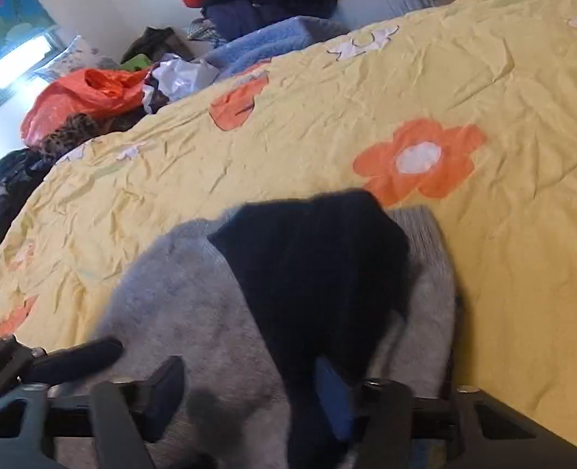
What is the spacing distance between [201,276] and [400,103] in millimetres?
229

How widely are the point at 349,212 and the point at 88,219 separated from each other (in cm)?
40.4

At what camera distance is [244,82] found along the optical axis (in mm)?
580

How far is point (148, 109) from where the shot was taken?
88.1 centimetres

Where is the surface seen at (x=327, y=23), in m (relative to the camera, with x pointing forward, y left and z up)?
(0.801, -0.092, 0.461)

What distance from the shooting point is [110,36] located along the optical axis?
94.40 inches

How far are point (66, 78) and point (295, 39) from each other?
0.633 meters

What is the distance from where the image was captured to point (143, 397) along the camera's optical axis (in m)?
0.086

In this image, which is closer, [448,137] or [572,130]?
[572,130]

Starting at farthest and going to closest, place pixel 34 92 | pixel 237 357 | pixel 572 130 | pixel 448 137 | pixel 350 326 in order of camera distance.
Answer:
1. pixel 34 92
2. pixel 448 137
3. pixel 572 130
4. pixel 237 357
5. pixel 350 326

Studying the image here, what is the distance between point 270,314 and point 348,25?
164.9cm

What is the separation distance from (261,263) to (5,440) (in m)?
0.148

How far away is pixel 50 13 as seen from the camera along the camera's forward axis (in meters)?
2.025

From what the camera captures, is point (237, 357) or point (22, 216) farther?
point (22, 216)

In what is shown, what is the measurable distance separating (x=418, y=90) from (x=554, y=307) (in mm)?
247

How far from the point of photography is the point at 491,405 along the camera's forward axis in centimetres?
7.8

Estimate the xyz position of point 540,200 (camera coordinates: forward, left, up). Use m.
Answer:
(0.185, -0.133, 0.020)

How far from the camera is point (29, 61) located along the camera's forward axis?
6.347 feet

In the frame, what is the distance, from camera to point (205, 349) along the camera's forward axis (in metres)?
0.176

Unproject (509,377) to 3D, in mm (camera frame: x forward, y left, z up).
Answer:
(131, -85, -52)

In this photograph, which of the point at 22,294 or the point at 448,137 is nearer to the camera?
the point at 448,137

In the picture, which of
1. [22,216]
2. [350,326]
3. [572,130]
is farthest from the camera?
[22,216]

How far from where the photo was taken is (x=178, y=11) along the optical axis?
2.326 m
